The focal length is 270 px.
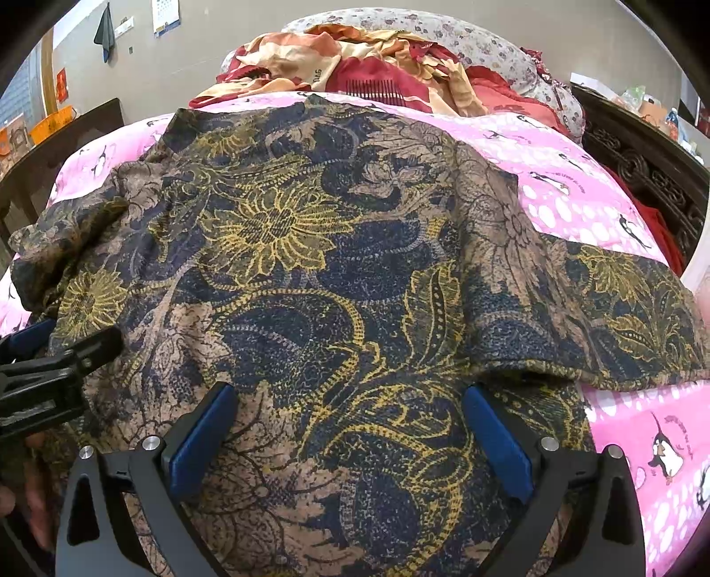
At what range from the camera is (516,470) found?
0.060 metres

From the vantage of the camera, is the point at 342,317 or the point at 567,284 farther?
the point at 567,284

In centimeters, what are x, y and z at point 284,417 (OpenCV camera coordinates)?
(-2.7, 4.6, 10.2)

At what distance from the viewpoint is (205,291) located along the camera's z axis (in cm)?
13.8

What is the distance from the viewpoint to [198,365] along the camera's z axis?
10.9 centimetres

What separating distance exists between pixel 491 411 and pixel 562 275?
14.5cm

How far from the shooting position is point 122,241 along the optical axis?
173mm

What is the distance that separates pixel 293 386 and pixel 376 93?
70.2 cm

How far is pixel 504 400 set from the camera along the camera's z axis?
9.8 centimetres

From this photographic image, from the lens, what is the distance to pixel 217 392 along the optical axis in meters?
0.095

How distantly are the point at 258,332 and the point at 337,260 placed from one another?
5.8 centimetres

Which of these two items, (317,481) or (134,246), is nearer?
(317,481)

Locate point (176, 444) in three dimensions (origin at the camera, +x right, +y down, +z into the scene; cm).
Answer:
(-5.4, 4.3, 6.3)

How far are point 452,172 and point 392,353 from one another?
128 mm

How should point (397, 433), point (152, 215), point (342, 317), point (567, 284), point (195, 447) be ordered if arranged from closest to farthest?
point (195, 447), point (397, 433), point (342, 317), point (567, 284), point (152, 215)

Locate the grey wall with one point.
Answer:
[200, 58]

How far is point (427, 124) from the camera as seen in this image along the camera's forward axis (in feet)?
0.667

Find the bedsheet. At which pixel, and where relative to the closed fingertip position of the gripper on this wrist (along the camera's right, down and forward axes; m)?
(568, 187), offset (0.230, -0.162, 0.071)

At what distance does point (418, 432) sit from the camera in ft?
0.309
